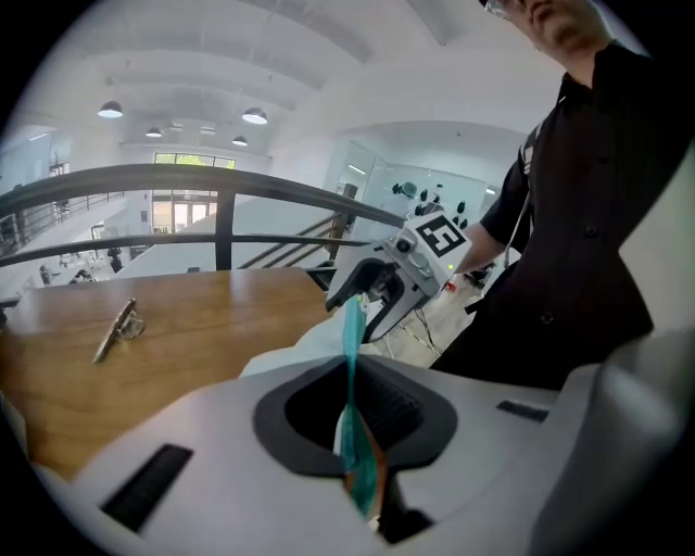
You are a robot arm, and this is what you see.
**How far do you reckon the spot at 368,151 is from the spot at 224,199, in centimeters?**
Best guess: 394.6 centimeters.

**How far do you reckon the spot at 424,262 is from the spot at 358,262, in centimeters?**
Best guess: 8.4 centimeters.

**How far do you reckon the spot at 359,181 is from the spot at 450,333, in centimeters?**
Best guess: 371.3 centimeters.

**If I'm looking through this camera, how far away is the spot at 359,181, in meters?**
Looks like 3.681 meters.

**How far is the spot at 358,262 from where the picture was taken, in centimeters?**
20.8 centimeters or so.

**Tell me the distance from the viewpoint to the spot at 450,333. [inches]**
Maybe 78.3 inches.

